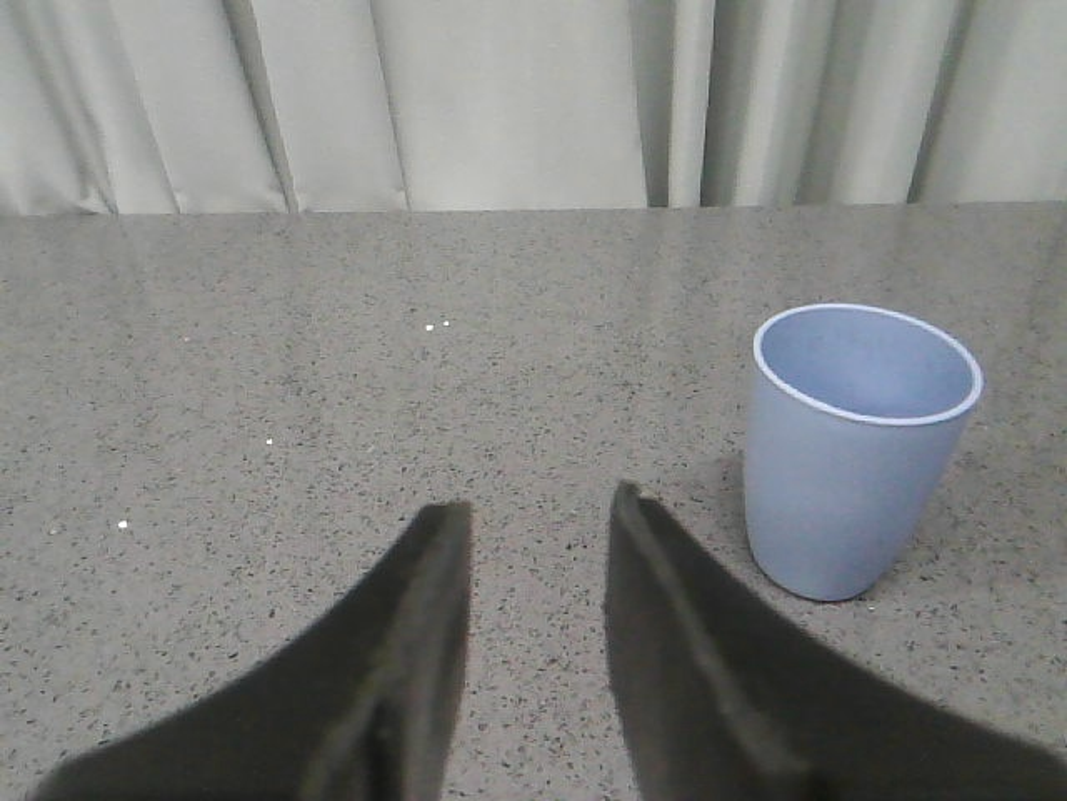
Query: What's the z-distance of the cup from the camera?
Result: 34.4 centimetres
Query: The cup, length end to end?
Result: 11.7 centimetres
